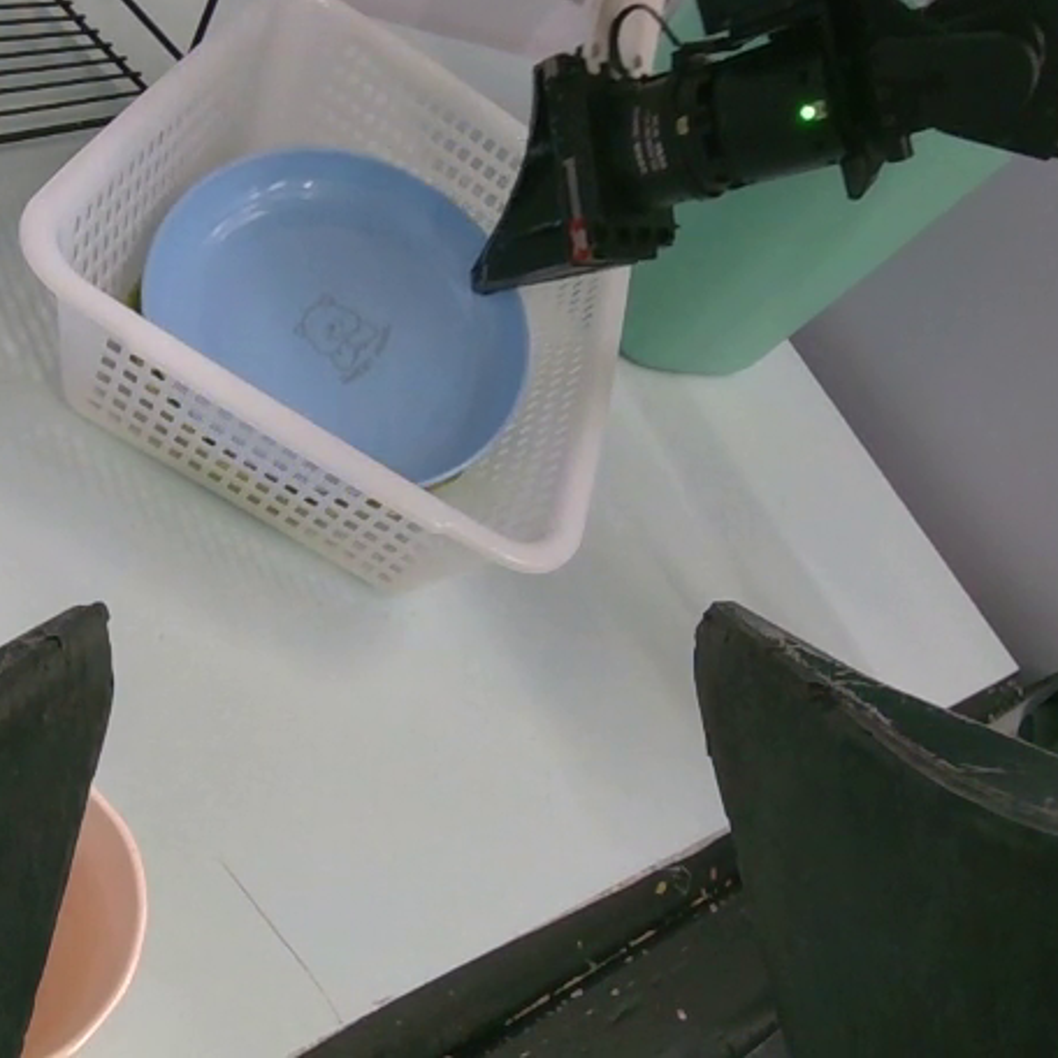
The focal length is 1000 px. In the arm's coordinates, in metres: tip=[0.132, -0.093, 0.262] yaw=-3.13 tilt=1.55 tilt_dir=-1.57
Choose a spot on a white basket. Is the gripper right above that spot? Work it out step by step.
White basket: pixel (256, 444)
Going straight down, the gripper lands at: (90, 934)
Gap right in the picture ≈ 0.032 m
Gap up in the picture ≈ 0.204 m
Picture right, in the arm's axes = (cos(yaw), sin(yaw)) = (cos(-3.13), sin(-3.13)) = (-1.000, -0.012)
Picture up, in the arm's axes = (-sin(yaw), cos(yaw)) = (0.012, -1.000)
Move = gap right × picture right + gap up × picture up = 0.032 × (-1.000, -0.012) + 0.204 × (0.012, -1.000) = (-0.030, -0.204) m
New position = tip + move = (0.132, -0.093) + (-0.030, -0.204) = (0.102, -0.297) m
Distance to move = √((-0.030)² + (-0.204)²) = 0.206 m
Lined up (within 0.02 m)? 0.206 ≥ 0.02, so no
